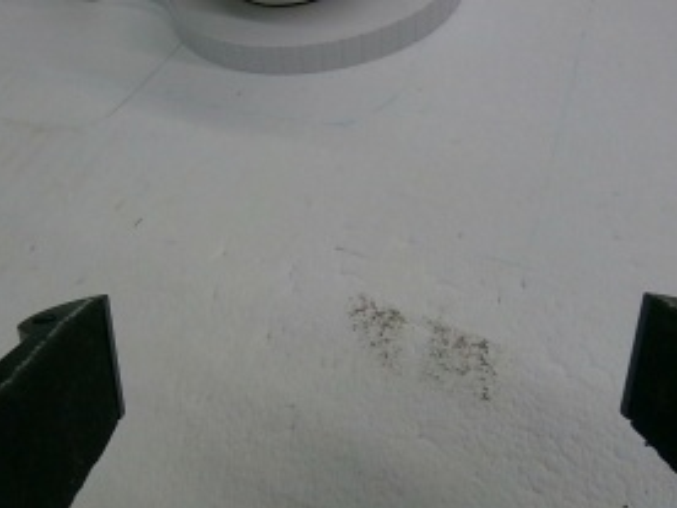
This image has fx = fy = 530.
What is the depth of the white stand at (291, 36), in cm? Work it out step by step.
True span ≈ 12.9 cm
Endpoints: (180, 36), (425, 36)
Apparent span = 425 − 180 = 245 px
Distance = focal length × true span ÷ apparent span = 530 × 12.9 ÷ 245 = 27.9 cm
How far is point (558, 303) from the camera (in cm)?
17.4
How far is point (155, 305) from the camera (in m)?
0.19
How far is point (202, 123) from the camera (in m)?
0.25
